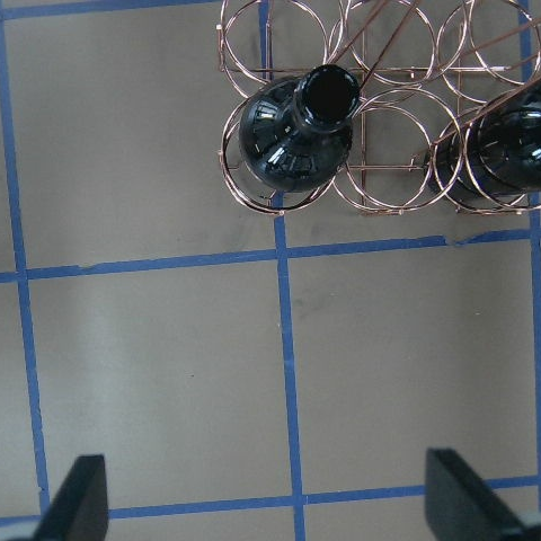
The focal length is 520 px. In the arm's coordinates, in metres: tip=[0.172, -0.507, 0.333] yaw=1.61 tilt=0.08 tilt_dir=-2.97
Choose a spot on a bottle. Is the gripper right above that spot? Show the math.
Bottle: pixel (322, 106)
Spot straight below the gripper: (241, 328)
Offset right in the picture ≈ 0.033 m
Offset up in the picture ≈ 0.129 m
Picture right, in the arm's axes = (cos(yaw), sin(yaw)) = (cos(1.61), sin(1.61)) = (-0.039, 0.999)
Picture up, in the arm's axes = (-sin(yaw), cos(yaw)) = (-0.999, -0.039)
Move = offset right * picture right + offset up * picture up = 0.033 * (-0.039, 0.999) + 0.129 * (-0.999, -0.039) = (-0.130, 0.028) m
Target = tip + move = (0.172, -0.507) + (-0.130, 0.028) = (0.042, -0.479) m
Distance to move = sqrt((-0.130)^2 + 0.028^2) = 0.133 m
Lined up (within 0.02 m)? 0.133 >= 0.02, so no
